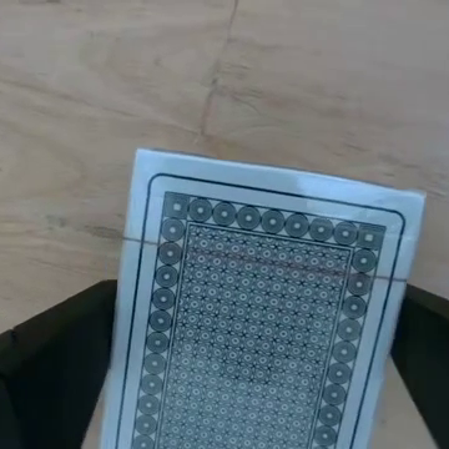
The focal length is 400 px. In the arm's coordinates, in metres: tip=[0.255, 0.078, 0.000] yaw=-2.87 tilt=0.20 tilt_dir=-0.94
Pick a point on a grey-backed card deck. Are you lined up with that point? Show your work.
Grey-backed card deck: pixel (270, 253)
Spot straight below the gripper: (247, 295)
Offset right in the image ≈ 0.005 m
Offset up in the image ≈ 0.014 m
Image right, in the arm's axes = (cos(yaw), sin(yaw)) = (cos(-2.87), sin(-2.87)) = (-0.963, -0.268)
Image up, in the arm's axes = (-sin(yaw), cos(yaw)) = (0.268, -0.963)
Move = offset right · image right + offset up · image up = 0.005 · (-0.963, -0.268) + 0.014 · (0.268, -0.963) = (-0.001, -0.015) m
Goal = tip + move = (0.255, 0.078) + (-0.001, -0.015) = (0.254, 0.063) m
Distance to move = √((-0.001)² + (-0.015)²) = 0.015 m
Lined up (within 0.02 m)? 0.015 < 0.02, so yes
